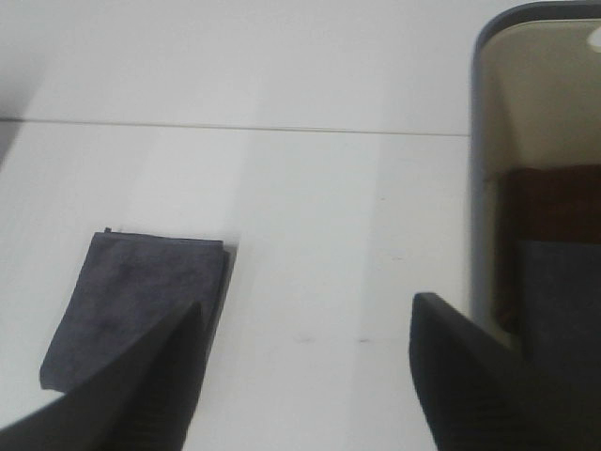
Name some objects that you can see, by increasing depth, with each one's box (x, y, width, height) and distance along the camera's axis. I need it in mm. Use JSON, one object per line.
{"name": "dark gray folded cloth", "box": [519, 241, 82, 149], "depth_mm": 376}
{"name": "brown cloth", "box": [495, 165, 106, 167], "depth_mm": 433}
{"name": "dark gray folded cloth", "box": [40, 231, 186, 161], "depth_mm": 476}

